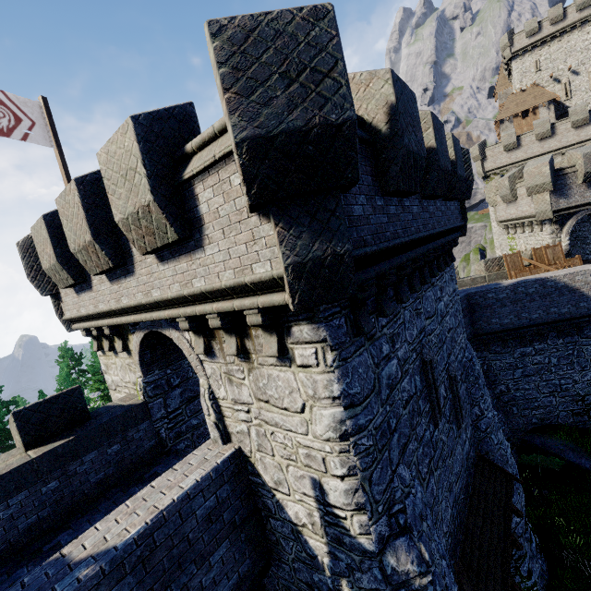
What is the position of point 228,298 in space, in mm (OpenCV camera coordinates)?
(-1081, 52, 4770)

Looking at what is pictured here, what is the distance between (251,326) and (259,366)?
0.96 metres

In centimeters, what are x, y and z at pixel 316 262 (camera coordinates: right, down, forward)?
(26, -40, 364)

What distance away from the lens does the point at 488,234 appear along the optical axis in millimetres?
57094

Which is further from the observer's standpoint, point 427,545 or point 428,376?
point 428,376

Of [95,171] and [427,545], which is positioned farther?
[95,171]

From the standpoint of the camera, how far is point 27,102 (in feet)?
29.4

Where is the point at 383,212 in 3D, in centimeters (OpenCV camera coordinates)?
(150, -140, 502)

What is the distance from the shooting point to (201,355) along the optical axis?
6.29m

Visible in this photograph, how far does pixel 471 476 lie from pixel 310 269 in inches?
425

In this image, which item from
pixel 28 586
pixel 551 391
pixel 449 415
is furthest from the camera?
pixel 551 391

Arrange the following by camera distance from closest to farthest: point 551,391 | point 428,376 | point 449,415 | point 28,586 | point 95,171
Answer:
point 28,586, point 95,171, point 428,376, point 449,415, point 551,391

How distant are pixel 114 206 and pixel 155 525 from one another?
5290mm

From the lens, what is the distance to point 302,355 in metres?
4.58

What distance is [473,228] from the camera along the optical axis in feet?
228

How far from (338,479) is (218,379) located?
2.94 meters

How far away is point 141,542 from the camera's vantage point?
457 centimetres

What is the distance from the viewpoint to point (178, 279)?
17.3ft

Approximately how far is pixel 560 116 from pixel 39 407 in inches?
2424

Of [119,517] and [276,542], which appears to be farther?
[276,542]

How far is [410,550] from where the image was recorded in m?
4.92

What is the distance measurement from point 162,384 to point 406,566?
712 centimetres

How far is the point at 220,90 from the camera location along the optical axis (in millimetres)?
3025
